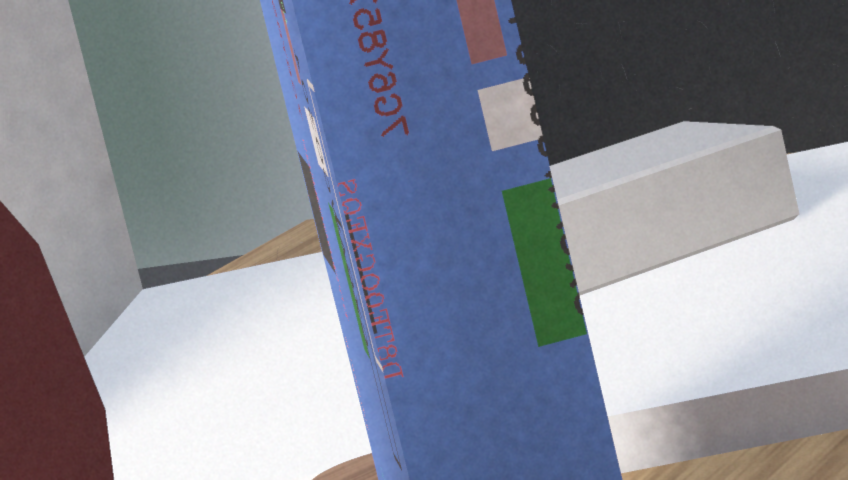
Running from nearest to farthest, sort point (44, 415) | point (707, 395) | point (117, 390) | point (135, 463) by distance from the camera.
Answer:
point (44, 415), point (707, 395), point (135, 463), point (117, 390)

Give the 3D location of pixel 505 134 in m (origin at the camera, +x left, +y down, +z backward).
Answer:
(-0.015, -0.019, -0.610)

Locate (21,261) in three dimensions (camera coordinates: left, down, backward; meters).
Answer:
(0.051, 0.003, -0.419)

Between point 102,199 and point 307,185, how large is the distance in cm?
39.8

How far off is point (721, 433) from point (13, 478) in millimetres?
410

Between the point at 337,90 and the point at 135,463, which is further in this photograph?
the point at 135,463

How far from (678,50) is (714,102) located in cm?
2.5

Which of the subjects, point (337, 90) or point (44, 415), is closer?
point (44, 415)

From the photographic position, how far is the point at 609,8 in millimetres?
1346

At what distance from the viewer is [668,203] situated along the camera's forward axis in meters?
0.953

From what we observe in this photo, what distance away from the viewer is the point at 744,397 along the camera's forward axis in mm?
799

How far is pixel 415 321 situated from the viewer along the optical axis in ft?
2.013

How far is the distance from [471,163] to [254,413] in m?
0.296

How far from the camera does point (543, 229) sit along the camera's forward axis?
614 millimetres

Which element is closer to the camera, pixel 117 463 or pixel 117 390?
pixel 117 463

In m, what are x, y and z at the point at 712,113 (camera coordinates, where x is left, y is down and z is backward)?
(-0.116, -0.051, -1.339)

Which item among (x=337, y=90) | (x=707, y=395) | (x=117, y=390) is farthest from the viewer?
(x=117, y=390)

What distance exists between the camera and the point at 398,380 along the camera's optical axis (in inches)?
24.21

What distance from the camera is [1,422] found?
1.347ft

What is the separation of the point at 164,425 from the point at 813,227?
19.8 centimetres

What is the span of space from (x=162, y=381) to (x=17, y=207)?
2.81 inches

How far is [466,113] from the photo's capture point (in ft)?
1.997

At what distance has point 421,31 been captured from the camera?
0.605 metres
